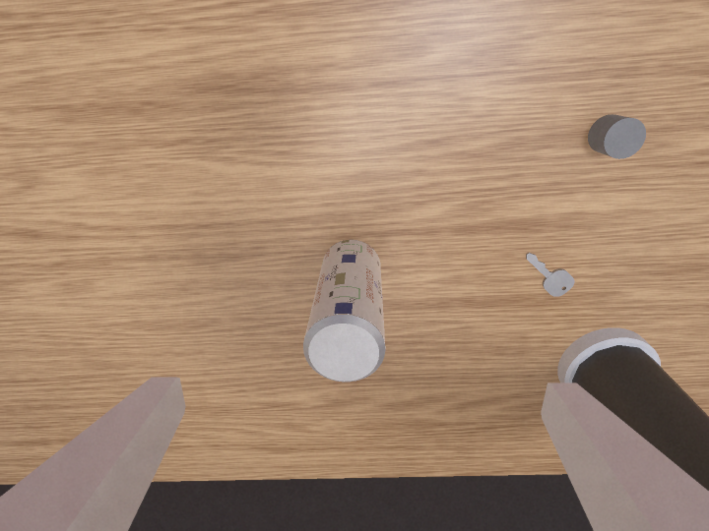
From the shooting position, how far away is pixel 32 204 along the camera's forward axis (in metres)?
0.375

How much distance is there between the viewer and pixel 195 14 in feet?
1.013

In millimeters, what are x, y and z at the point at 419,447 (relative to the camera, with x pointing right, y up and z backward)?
(75, -210, -486)

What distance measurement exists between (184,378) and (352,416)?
186mm

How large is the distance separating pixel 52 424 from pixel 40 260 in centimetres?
21.6

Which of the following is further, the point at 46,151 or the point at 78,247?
the point at 78,247

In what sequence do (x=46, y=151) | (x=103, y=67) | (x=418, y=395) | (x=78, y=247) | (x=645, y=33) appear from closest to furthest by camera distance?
1. (x=645, y=33)
2. (x=103, y=67)
3. (x=46, y=151)
4. (x=78, y=247)
5. (x=418, y=395)

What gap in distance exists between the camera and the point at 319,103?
0.332 metres

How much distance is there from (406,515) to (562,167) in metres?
0.612

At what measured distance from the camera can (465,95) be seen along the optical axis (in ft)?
1.071

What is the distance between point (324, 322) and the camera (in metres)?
0.262

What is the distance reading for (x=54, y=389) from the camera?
0.466m

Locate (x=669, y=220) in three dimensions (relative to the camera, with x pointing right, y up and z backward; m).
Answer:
(0.270, 0.038, -0.363)

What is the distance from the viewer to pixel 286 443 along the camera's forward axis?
1.608 ft

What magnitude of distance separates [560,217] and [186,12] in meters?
0.338

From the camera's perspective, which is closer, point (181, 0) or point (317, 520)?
point (181, 0)

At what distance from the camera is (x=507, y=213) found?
365 mm
